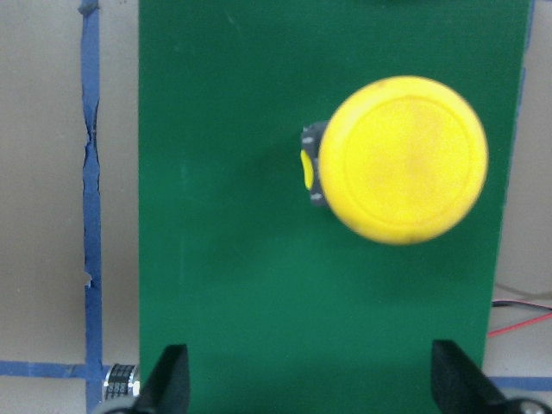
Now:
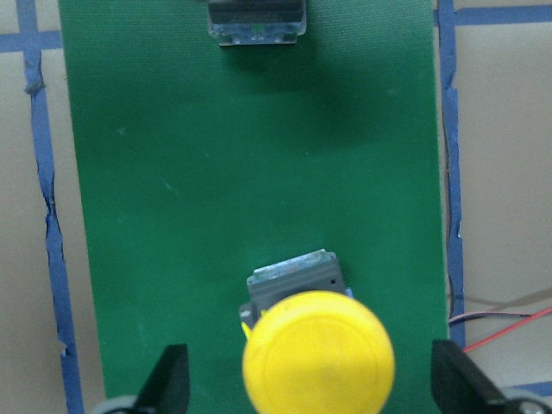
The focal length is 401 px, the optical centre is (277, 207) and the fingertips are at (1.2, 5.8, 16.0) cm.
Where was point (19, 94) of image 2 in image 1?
[72, 12]
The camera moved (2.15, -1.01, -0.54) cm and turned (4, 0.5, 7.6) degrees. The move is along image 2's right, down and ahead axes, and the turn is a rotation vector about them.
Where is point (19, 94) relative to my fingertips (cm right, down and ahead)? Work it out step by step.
Match in image 1: (72, 12)
Lens distortion: small
Corrected for the turn = (72, 12) rotated by (-4, -0.5, -7.6) degrees = (52, 73)
Parallax in x = 52 - 19 = 33 px
Pixels from centre = 52 - 277 = -225 px
Depth = (focal length * move right - pixels from centre * move ahead) / parallax = (401 * 2.15 - (-225) * (-0.54)) / 33 = (862.15 - 121.5) / 33 = 740.65 / 33 = 22.4 cm
Right of the camera = (x - centre x) * depth / focal length = (19 - 277) * 22.4 / 401 = -14.4 cm
Down from the camera = (y - centre y) * depth / focal length = (94 - 207) * 22.4 / 401 = -6.3 cm
From the fingertips = (right, down, depth) - fingertips = (-14.4, -6.3, 22.4) - (1.2, 5.8, 16.0) = (-15.6, -12.1, 6.4) cm
Between the fingers? no
